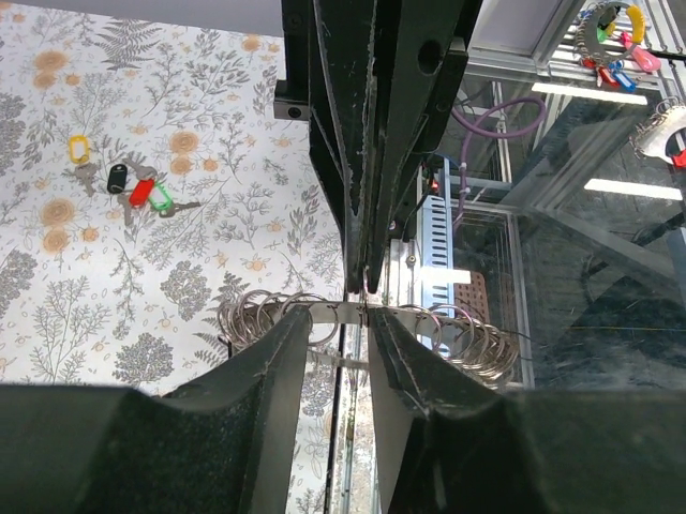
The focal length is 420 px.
distance from the spot at (479, 144) to the spot at (245, 189) (inches): 13.9
the spot at (329, 195) z distance from camera (inches): 7.0
farthest of the spot at (245, 189) and the spot at (276, 336): spot at (245, 189)
the spot at (479, 144) depth estimate (inches): 24.7
larger camera distance the spot at (263, 230) or the spot at (587, 34): spot at (587, 34)
